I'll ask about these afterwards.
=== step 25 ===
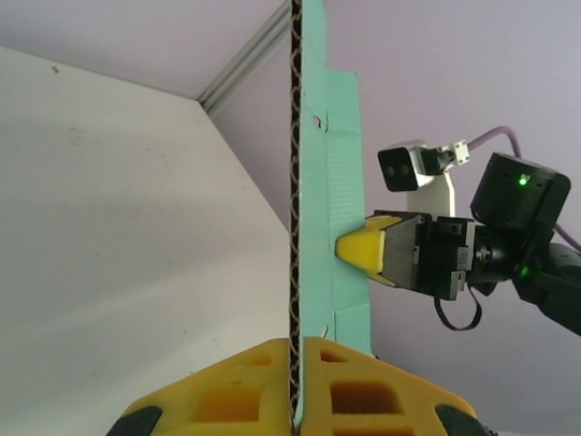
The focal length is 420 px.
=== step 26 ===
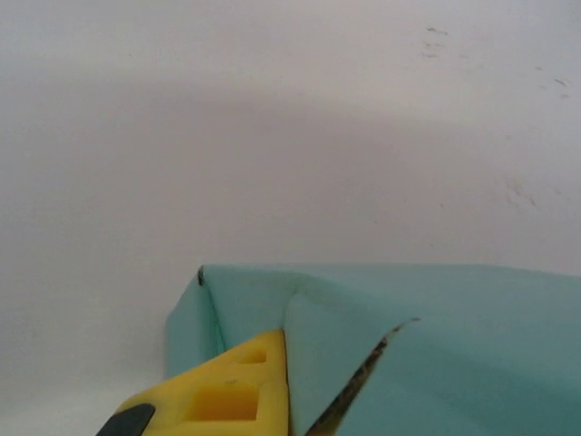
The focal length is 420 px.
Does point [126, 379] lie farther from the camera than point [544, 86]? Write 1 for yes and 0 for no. 0
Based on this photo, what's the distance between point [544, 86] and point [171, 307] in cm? 36.4 centimetres
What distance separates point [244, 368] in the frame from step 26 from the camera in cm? 7.6 centimetres
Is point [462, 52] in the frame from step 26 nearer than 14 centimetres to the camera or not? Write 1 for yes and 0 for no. 0
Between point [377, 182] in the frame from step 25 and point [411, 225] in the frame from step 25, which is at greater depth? point [377, 182] in the frame from step 25
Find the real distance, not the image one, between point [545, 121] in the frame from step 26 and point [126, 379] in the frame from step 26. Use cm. 35.8 centimetres
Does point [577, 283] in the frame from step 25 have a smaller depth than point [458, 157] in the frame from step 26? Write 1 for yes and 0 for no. 0
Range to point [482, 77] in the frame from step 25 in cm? 71.9 centimetres
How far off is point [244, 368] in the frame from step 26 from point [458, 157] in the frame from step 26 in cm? 24.4 centimetres
